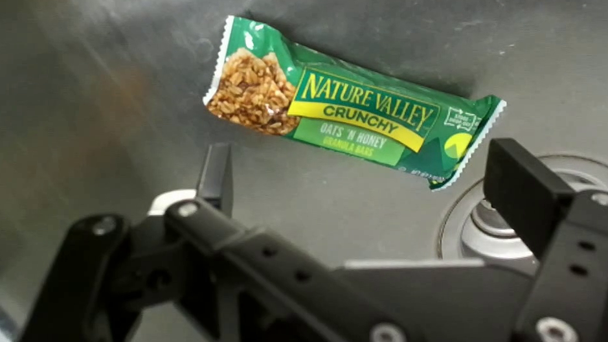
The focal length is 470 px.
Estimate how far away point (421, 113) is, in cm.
21.7
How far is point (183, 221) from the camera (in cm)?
10.7
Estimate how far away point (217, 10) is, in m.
0.219
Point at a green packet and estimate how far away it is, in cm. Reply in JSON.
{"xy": [287, 90], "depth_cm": 21.2}
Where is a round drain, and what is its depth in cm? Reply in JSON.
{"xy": [476, 236], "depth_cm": 29.7}
